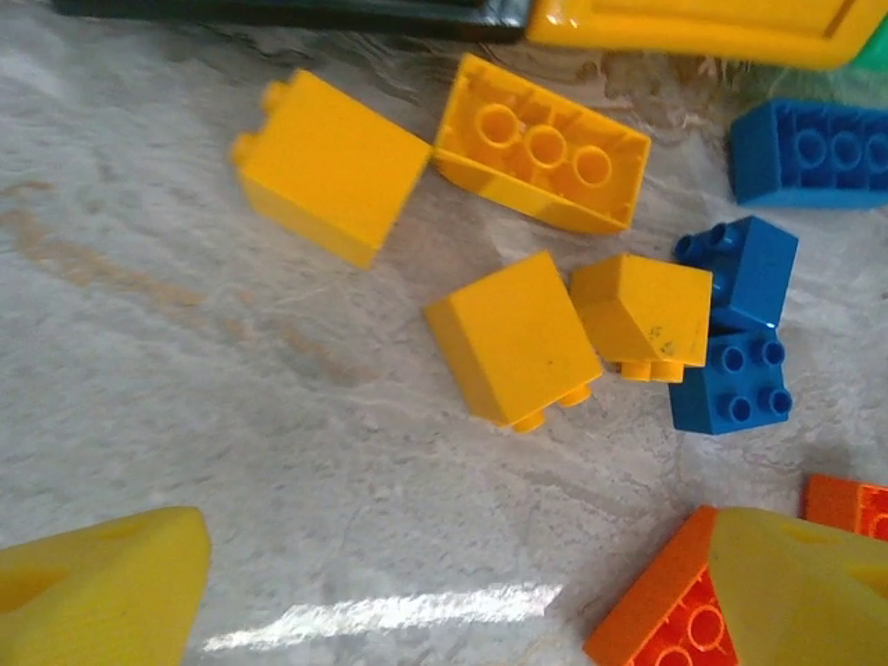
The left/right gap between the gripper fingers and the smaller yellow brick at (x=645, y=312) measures 5 cm right.
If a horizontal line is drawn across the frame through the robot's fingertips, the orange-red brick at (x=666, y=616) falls below it.
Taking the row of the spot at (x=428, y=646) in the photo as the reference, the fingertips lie above it.
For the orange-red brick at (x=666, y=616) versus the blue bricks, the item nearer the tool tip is the orange-red brick.
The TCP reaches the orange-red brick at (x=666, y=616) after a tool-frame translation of 6 cm right, 7 cm down and 4 cm forward.
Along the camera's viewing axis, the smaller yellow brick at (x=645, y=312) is 16 cm out.
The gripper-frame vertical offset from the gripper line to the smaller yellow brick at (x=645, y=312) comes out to 1 cm up.
